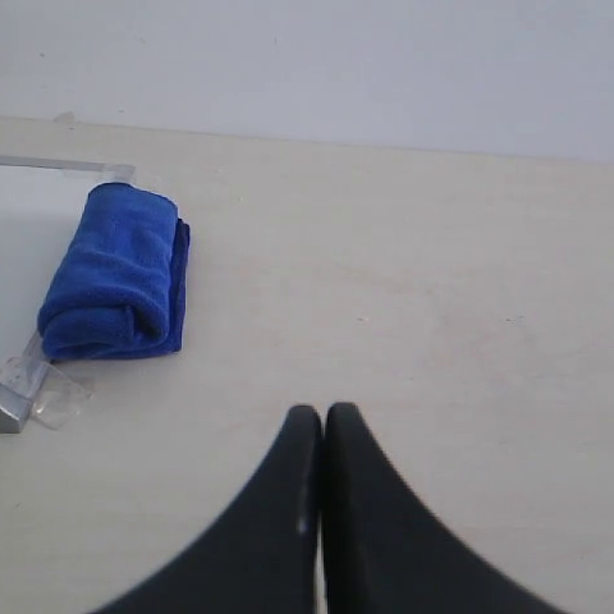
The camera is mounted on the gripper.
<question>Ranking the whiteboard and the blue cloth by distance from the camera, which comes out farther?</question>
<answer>whiteboard</answer>
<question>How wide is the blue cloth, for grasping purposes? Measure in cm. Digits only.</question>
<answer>8.0</answer>
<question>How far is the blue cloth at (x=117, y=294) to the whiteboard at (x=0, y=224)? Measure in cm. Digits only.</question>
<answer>18.0</answer>
